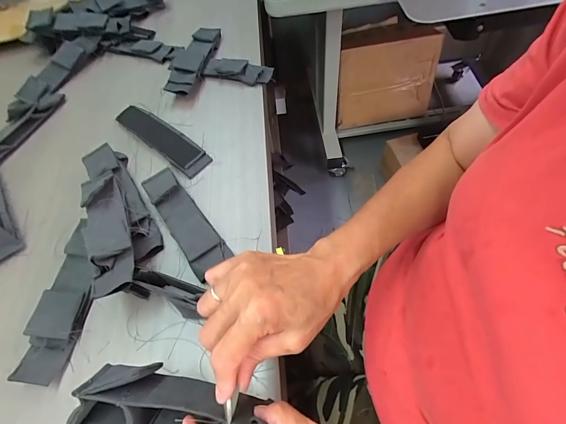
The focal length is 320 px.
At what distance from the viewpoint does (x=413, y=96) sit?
1.207 metres

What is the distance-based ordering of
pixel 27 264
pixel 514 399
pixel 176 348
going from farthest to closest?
1. pixel 27 264
2. pixel 176 348
3. pixel 514 399

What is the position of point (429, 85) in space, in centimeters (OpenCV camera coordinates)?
(54.1, -46.9, 117.5)

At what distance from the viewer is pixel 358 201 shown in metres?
1.291

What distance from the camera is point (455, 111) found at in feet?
4.215

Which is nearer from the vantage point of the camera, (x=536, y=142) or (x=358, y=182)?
(x=536, y=142)

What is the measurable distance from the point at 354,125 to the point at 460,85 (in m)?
0.601

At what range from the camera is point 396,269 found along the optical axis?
0.343m

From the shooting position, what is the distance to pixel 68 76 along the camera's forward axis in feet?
2.035

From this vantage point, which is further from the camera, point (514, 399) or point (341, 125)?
point (341, 125)

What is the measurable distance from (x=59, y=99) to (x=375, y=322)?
2.120 ft

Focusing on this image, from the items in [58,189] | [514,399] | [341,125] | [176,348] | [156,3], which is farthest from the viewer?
[341,125]

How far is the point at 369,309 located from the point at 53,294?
0.371 metres

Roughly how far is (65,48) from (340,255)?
70.6 cm

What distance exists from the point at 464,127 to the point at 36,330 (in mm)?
493

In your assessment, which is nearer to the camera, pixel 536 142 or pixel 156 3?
pixel 536 142

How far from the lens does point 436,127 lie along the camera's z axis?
1293mm

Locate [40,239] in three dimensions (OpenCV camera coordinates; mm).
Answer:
(-334, 38, 437)

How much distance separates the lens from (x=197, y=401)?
0.800 ft

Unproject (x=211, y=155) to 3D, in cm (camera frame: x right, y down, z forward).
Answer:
(-11.0, -8.7, 48.8)

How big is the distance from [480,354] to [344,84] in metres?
1.059

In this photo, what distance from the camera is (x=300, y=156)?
4.381ft

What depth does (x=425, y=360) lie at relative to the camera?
256 mm
